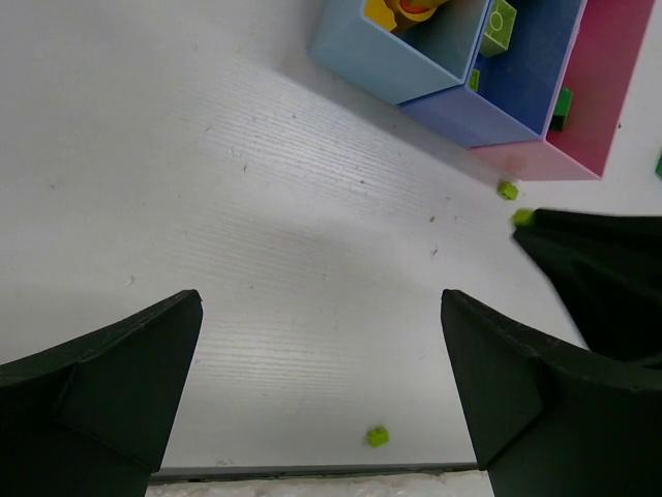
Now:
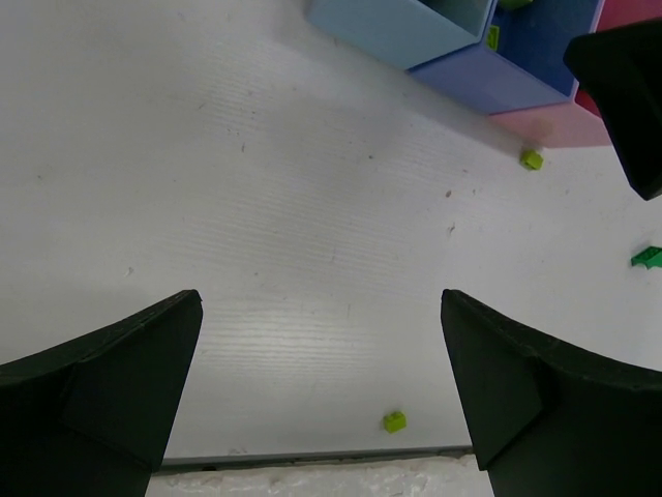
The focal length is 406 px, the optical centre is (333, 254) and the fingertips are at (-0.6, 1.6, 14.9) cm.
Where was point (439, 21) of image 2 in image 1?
[426, 63]
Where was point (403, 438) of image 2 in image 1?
[386, 454]
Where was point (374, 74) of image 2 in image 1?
[368, 106]
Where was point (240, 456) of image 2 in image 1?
[227, 467]
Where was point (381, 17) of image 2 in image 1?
[376, 57]
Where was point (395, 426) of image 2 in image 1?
[378, 441]
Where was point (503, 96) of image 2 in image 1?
[482, 132]
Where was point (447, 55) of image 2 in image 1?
[433, 93]
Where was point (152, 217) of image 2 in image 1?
[156, 229]
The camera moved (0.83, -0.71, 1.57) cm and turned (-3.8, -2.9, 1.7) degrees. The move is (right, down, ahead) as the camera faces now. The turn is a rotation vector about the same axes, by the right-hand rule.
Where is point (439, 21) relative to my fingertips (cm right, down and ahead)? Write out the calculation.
Same point in image 1: (426, 63)
Lens distortion: small
Without the rotation = (426, 63) rotated by (3.8, 2.9, -1.7) degrees = (445, 23)
Disparity in x = 445 − 439 = 6 px, too small to triangulate
Depth by eye ≈ 19.6 cm
Right of the camera ≈ 5.1 cm
Down from the camera ≈ -11.4 cm
Offset = (right, down, depth) − fingertips = (5.1, -11.4, 19.6) − (-0.6, 1.6, 14.9) = (5.7, -13.0, 4.7) cm
Would closing now pinch that exact spot? no
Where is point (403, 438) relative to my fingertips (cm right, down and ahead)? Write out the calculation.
Same point in image 1: (386, 454)
Lens distortion: small
Without the rotation = (386, 454) rotated by (3.8, 2.9, -1.7) degrees = (411, 421)
Disparity in y = 421 − 438 = -17 px
Pixels from centre = 421 − 254 = 167 px
Depth = (focal length × move down − pixels from centre × move ahead) / disparity = (406 × (-0.71) − 167 × 1.57) / (-17) = (-288.26 − 262.19) / (-17) = -550.45 / (-17) = 32.4 cm
Right of the camera = (x − centre x) × depth / focal length = (403 − 333) × 32.4 / 406 = 5.6 cm
Down from the camera = (y − centre y) × depth / focal length = (438 − 254) × 32.4 / 406 = 14.7 cm
Offset = (right, down, depth) − fingertips = (5.6, 14.7, 32.4) − (-0.6, 1.6, 14.9) = (6.2, 13.1, 17.5) cm
Would closing now pinch that exact spot? no
